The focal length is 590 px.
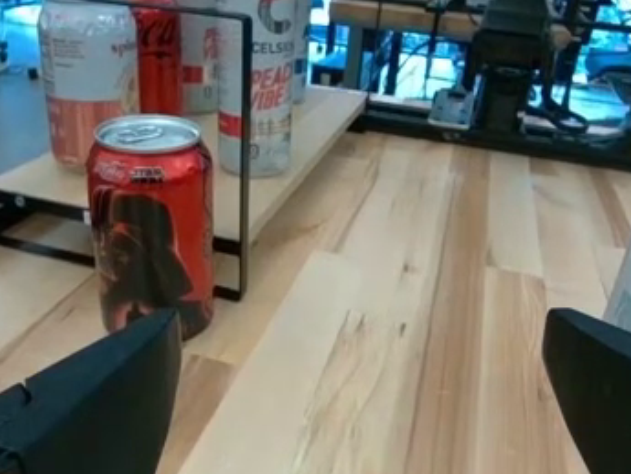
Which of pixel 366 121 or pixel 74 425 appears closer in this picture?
pixel 74 425

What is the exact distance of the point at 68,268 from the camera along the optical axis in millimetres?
404

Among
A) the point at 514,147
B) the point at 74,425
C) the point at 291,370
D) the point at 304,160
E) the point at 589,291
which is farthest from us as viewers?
the point at 514,147

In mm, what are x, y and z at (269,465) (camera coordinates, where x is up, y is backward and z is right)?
(-104, -270, -21)

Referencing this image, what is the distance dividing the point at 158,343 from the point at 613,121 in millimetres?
799

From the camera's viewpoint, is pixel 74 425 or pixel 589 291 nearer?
pixel 74 425

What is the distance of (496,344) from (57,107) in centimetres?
33.2

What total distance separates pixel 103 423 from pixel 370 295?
1.104 ft

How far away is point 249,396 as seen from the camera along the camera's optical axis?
308 millimetres

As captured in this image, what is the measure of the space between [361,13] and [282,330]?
1.503 m

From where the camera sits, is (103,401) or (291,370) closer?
(103,401)

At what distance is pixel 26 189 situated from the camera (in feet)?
1.322

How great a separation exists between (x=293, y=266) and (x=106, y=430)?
0.356 m

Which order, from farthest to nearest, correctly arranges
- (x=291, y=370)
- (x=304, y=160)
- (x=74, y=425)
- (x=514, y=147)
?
(x=514, y=147), (x=304, y=160), (x=291, y=370), (x=74, y=425)

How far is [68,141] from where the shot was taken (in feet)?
1.378

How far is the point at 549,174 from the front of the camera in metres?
0.650

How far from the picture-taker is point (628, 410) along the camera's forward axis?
8.3cm

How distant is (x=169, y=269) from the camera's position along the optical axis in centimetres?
30.5

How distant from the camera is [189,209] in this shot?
0.296 metres

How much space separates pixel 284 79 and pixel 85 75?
0.134 m

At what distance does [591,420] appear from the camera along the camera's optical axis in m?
0.092

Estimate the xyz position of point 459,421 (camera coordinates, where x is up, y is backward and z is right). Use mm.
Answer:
(-95, -305, 74)

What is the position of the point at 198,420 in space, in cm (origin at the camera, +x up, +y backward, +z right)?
(-9.0, -29.1, -5.8)
